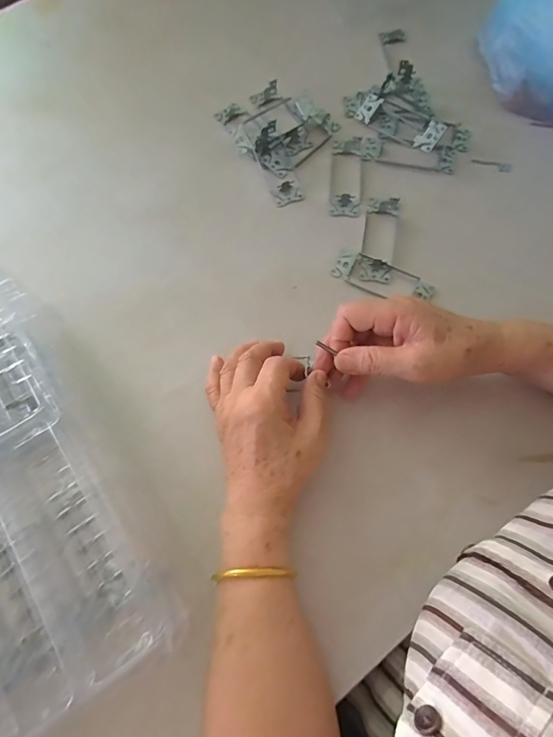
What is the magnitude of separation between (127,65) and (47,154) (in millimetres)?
178

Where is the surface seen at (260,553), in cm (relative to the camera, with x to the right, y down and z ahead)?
(-1.2, 13.6, 30.7)

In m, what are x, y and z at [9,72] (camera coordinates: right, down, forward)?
(-0.338, -0.375, 0.528)

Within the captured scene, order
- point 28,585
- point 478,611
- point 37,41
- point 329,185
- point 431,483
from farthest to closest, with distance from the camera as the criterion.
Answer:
point 37,41
point 329,185
point 431,483
point 28,585
point 478,611

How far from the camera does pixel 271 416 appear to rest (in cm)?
32.2

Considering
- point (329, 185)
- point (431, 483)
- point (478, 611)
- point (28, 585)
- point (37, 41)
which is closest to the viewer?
point (478, 611)

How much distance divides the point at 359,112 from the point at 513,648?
0.545 meters

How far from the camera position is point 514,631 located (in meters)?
0.212

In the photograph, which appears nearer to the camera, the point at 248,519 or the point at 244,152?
the point at 248,519

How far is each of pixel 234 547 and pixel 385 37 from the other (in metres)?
0.648

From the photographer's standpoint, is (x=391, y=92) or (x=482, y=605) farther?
(x=391, y=92)

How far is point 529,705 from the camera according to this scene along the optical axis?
18.5cm

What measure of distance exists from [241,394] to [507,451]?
25.3cm

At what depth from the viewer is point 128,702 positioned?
0.349 metres

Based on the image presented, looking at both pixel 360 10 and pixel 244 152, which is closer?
pixel 244 152

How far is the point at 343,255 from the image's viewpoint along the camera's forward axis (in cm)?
45.1

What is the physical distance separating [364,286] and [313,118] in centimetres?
22.1

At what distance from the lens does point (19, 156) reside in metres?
0.502

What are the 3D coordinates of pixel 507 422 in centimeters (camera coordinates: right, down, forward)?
(21.5, 5.0, 38.8)

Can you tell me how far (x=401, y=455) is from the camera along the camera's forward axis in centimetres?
37.8

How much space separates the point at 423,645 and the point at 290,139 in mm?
503

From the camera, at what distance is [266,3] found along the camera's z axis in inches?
21.15

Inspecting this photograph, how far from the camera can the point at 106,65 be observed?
1.844ft
